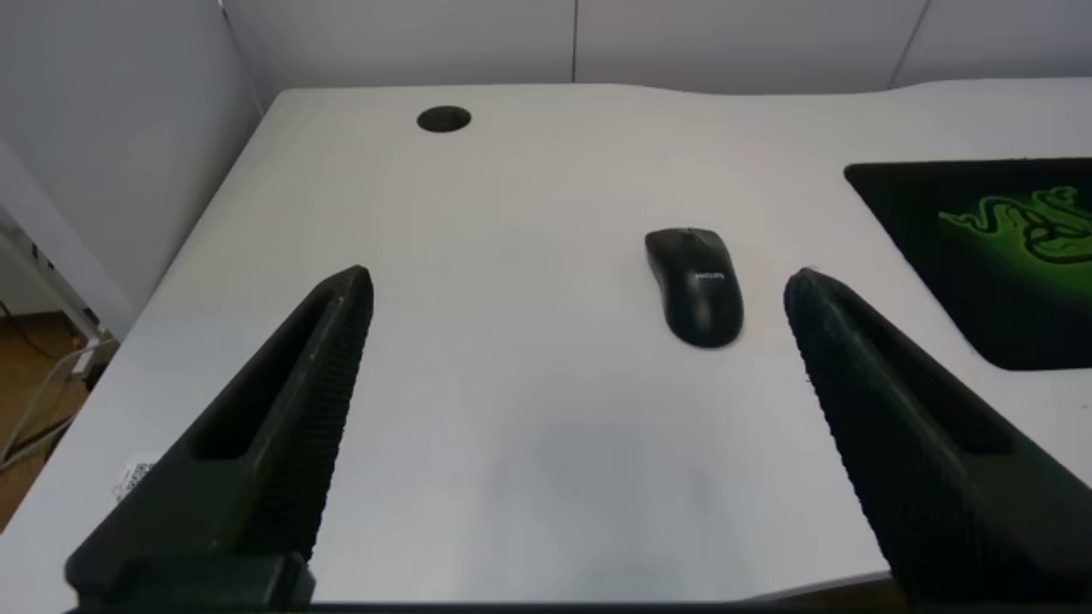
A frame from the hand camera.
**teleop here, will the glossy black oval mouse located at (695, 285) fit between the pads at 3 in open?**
Yes.

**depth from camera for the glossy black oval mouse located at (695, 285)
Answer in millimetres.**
381 mm.

